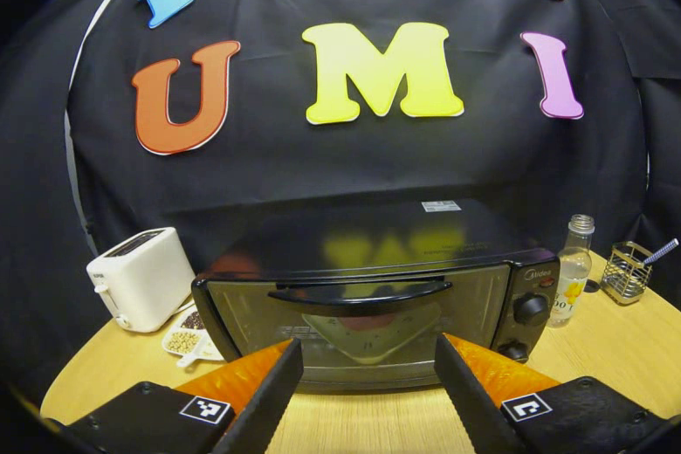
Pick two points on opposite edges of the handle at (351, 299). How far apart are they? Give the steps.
Real size ~ 10.8 cm
Endpoints: (285, 304), (438, 294)
Size in the image = sqrt((438 - 285)**2 + (304 - 294)**2) = 153 px
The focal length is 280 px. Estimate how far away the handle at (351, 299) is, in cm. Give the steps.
Distance from the camera = focal length * real size / size in the image = 280 * 10.8 / 153 = 19.8 cm
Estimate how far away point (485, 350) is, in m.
0.117
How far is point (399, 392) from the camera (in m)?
0.259
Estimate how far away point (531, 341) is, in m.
0.215
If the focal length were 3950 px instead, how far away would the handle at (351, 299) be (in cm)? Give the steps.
Distance from the camera = focal length * real size / size in the image = 3950 * 10.8 / 153 = 278.8 cm
